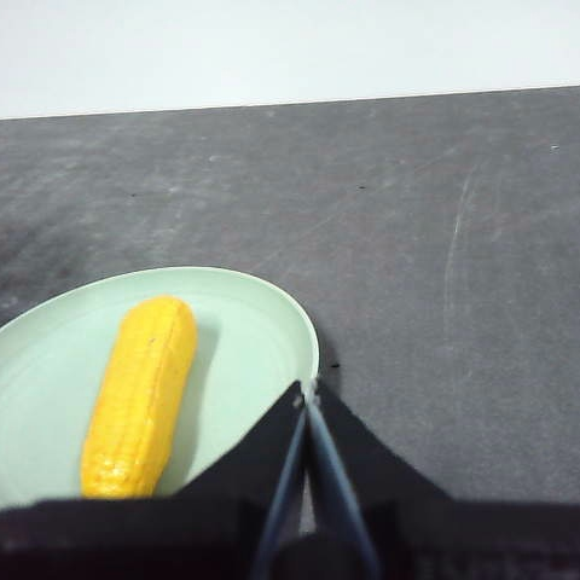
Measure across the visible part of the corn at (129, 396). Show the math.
Real size ≈ 3.8 cm
Edge pixels: (101, 389), (178, 409)
Size in the image = √((178 − 101)² + (409 − 389)²) = 80 px
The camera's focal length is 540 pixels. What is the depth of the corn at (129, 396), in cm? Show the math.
Distance from the camera = focal length × real size ÷ size in the image = 540 × 3.8 ÷ 80 = 25.6 cm
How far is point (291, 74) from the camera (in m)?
0.746
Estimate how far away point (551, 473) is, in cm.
24.4
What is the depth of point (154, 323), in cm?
29.6
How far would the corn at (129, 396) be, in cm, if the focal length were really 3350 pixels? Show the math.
Distance from the camera = focal length × real size ÷ size in the image = 3350 × 3.8 ÷ 80 = 159.1 cm
